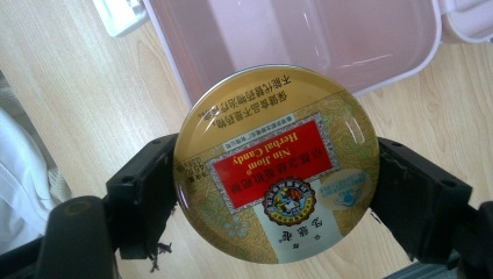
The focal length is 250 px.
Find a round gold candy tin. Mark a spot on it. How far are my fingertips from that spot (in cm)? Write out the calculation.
Where the fingertips would meet: at (265, 158), depth ≈ 11.2 cm
Round gold candy tin: at (276, 149), depth ≈ 8.0 cm
Ahead = object depth − fingertip depth = 8.0 − 11.2 = -3.2 cm
Right of the fingertips ≈ 0.1 cm
Down from the fingertips ≈ -0.5 cm
Total distance = √(ahead² + right² + down²) = √((-3.2)² + 0.1² + (-0.5)²) = 3.2 cm
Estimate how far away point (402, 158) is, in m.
0.078
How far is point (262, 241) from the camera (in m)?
0.087
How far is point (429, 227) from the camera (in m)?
0.067
